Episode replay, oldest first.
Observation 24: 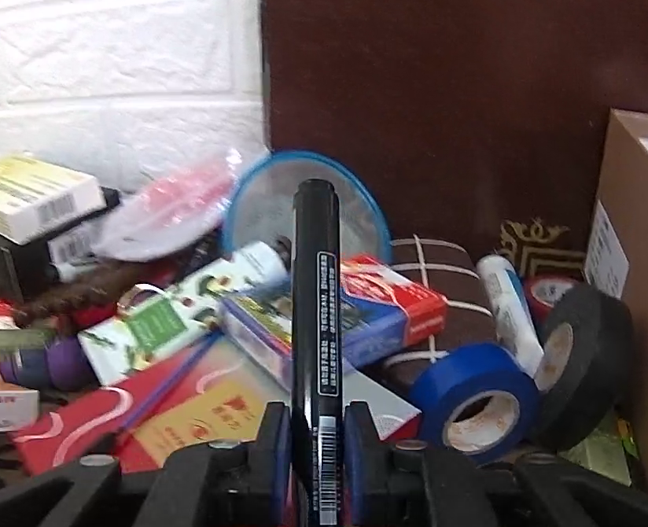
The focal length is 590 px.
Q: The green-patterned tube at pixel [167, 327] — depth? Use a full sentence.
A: The distance from the camera to the green-patterned tube at pixel [167, 327] is 0.26 m.
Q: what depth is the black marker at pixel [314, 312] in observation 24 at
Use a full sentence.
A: From the lens, the black marker at pixel [314, 312] in observation 24 is about 0.15 m away.
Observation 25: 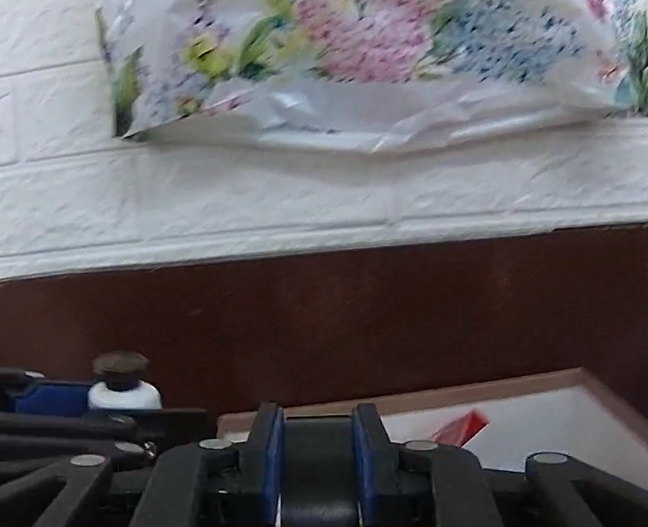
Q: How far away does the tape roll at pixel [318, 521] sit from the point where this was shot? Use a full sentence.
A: The tape roll at pixel [318, 521] appears at a camera distance of 0.09 m.
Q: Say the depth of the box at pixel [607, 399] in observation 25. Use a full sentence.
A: From the lens, the box at pixel [607, 399] in observation 25 is about 0.40 m away.
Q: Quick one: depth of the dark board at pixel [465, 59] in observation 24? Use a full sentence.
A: The dark board at pixel [465, 59] in observation 24 appears at a camera distance of 0.34 m.
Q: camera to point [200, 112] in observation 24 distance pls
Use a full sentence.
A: Measured from the camera, point [200, 112] in observation 24 is 0.39 m away.
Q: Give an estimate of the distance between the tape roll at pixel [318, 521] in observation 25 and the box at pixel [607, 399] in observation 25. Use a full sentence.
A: Taking depth into account, the tape roll at pixel [318, 521] in observation 25 and the box at pixel [607, 399] in observation 25 are 0.39 m apart.
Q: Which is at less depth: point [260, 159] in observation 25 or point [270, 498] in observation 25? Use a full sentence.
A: When point [260, 159] in observation 25 and point [270, 498] in observation 25 are compared by distance to the camera, the closer is point [270, 498] in observation 25.
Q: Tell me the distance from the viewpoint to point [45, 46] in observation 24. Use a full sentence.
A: Point [45, 46] in observation 24 appears at a camera distance of 0.38 m.
